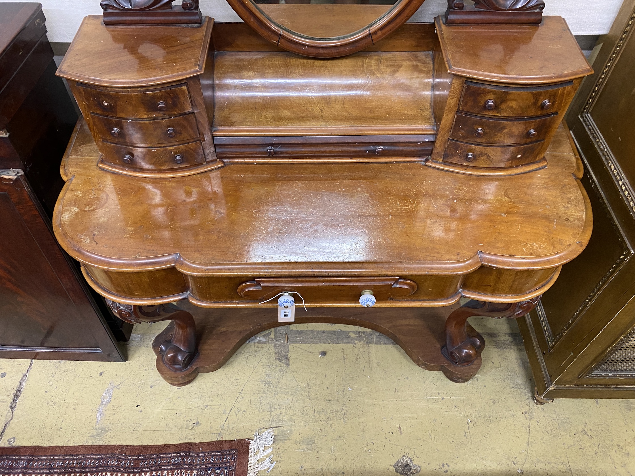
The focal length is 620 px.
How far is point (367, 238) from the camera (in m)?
1.410
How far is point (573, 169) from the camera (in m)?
1.549
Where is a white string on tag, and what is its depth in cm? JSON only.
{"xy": [287, 294], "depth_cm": 145.8}
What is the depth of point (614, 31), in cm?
159.5
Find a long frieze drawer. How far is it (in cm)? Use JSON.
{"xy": [324, 148], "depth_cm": 155.9}
